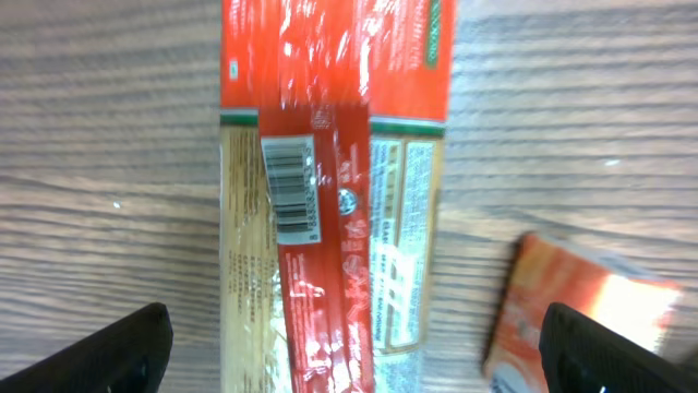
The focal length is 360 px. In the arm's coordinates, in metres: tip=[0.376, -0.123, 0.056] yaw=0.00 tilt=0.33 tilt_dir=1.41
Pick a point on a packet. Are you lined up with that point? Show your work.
Packet: pixel (565, 273)
Spot straight below the gripper: (343, 294)
Offset right in the picture ≈ 0.080 m
Offset up in the picture ≈ 0.003 m
Picture right, in the arm's axes = (cos(yaw), sin(yaw)) = (cos(0.00), sin(0.00)) = (1.000, 0.000)
Picture up, in the arm's axes = (-sin(yaw), cos(yaw)) = (0.000, 1.000)
Move = offset right · picture right + offset up · picture up = 0.080 · (1.000, 0.000) + 0.003 · (0.000, 1.000) = (0.080, 0.003) m
New position = tip + move = (0.376, -0.123) + (0.080, 0.003) = (0.456, -0.120) m
Length of the move = √(0.080² + 0.003²) = 0.080 m
Lined up (within 0.02 m)? 0.080 ≥ 0.02, so no
